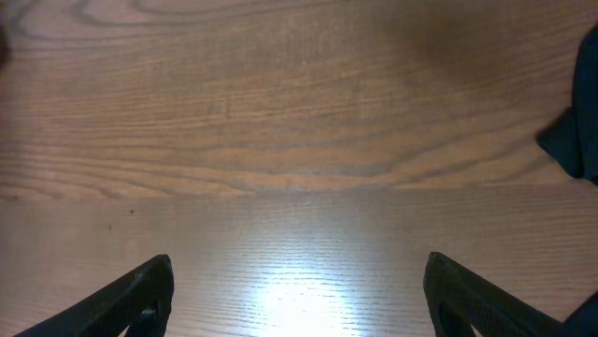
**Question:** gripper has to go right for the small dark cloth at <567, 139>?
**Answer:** yes

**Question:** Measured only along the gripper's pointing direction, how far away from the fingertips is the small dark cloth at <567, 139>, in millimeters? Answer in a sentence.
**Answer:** Counting only the direction the gripper points, the small dark cloth at <567, 139> is ahead of the jaw tips by 164 mm.

